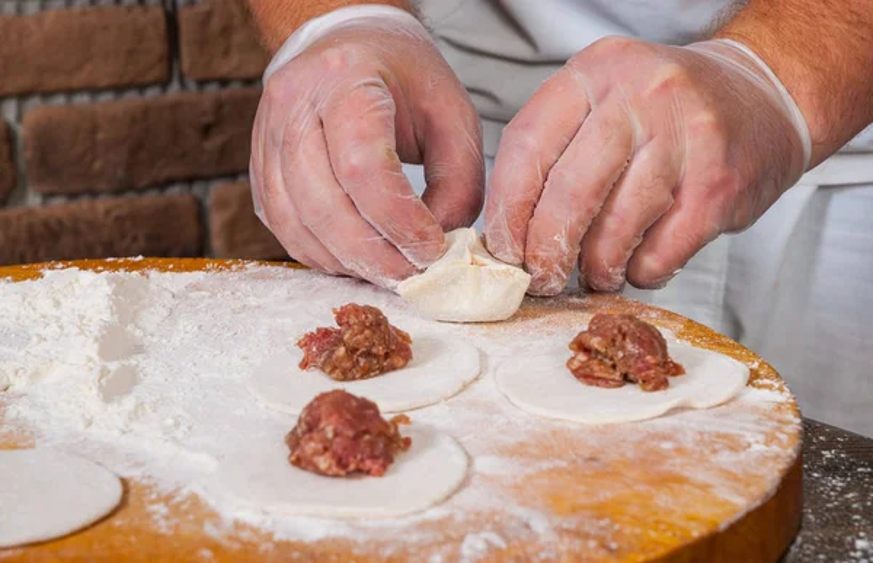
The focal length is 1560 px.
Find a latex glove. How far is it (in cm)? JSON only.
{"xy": [640, 160], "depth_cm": 71.0}
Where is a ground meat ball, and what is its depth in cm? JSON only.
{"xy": [345, 437], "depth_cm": 57.0}
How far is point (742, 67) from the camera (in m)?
0.742
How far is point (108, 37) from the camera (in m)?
1.022
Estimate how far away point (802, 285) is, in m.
0.850
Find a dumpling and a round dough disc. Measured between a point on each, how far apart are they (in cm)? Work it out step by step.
Dumpling: at (466, 284), depth ≈ 71.4 cm
Round dough disc: at (347, 495), depth ≈ 55.9 cm
Gap in the image plane ≈ 8.8 cm
Depth gap = 71.4 − 55.9 = 15.5 cm
Straight-line distance = √(gap in the image plane² + depth gap²) = √(8.8² + 15.5²) = 17.8 cm
